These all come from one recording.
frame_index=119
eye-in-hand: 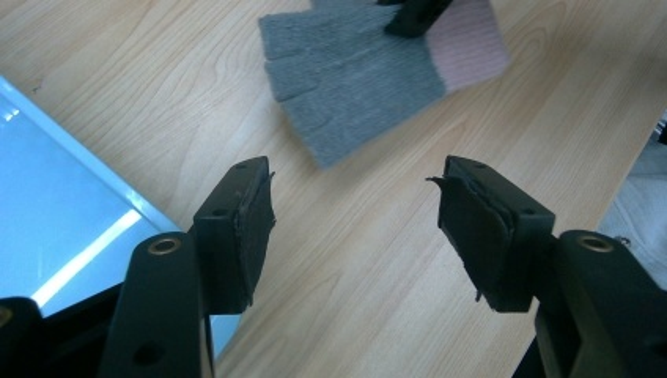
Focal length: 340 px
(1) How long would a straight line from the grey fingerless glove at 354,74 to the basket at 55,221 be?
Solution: 0.200 m
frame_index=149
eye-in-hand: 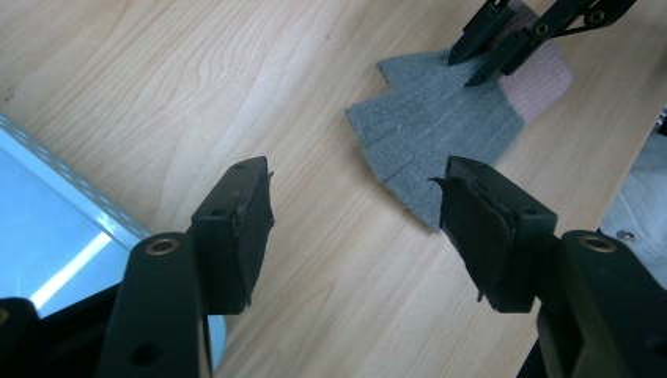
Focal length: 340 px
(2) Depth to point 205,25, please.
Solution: 0.237 m
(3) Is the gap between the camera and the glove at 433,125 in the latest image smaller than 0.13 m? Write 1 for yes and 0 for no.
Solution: 0
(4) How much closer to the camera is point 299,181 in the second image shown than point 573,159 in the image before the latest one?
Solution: 0.038 m
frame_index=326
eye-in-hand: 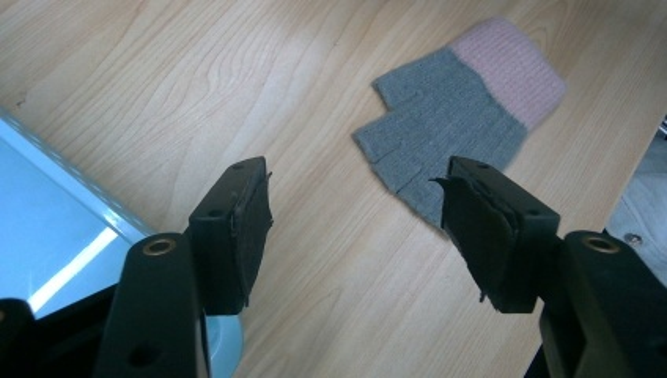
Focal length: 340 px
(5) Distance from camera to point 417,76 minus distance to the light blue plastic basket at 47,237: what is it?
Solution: 0.054 m
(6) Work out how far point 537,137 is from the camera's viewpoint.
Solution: 0.252 m
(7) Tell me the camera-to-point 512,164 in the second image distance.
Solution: 0.241 m
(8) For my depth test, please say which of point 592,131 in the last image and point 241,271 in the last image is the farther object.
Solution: point 592,131 in the last image
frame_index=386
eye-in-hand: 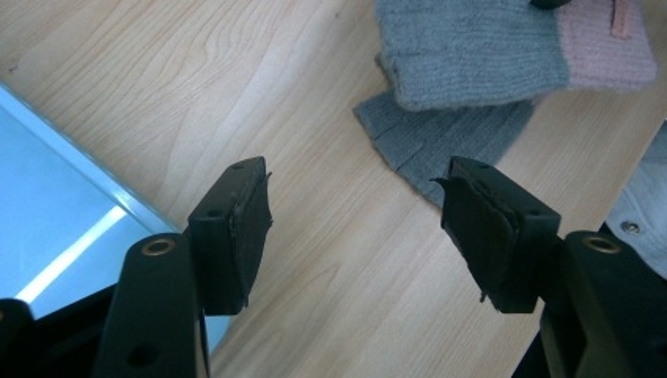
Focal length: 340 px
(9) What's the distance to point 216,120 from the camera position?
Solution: 0.215 m
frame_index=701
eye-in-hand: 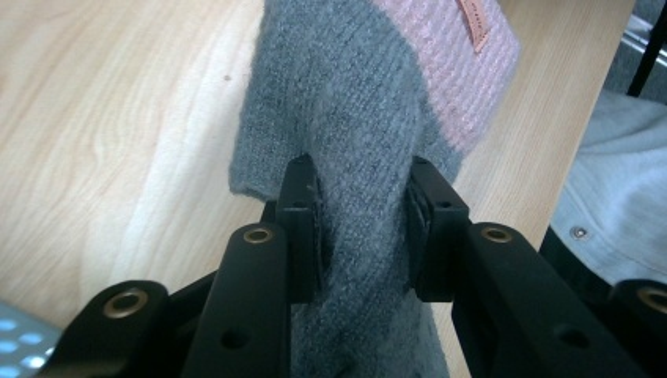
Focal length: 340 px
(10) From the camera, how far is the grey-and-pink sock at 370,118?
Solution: 0.092 m
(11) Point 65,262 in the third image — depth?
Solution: 0.193 m
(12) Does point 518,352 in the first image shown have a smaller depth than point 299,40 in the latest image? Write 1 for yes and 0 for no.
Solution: 0
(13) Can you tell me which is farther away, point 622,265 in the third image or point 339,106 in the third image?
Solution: point 339,106 in the third image
